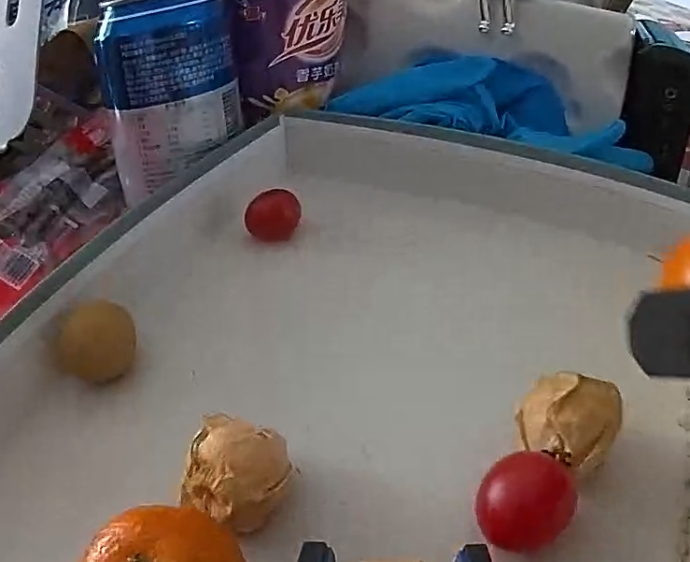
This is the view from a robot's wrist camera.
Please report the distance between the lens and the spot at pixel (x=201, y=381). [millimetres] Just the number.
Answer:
175
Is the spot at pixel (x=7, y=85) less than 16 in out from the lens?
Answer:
Yes.
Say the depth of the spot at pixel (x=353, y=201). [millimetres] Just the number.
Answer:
266
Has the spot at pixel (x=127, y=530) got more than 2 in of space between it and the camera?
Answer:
Yes.
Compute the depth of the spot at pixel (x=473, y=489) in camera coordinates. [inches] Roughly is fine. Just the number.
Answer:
5
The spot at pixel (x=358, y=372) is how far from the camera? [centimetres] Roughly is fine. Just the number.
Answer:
17
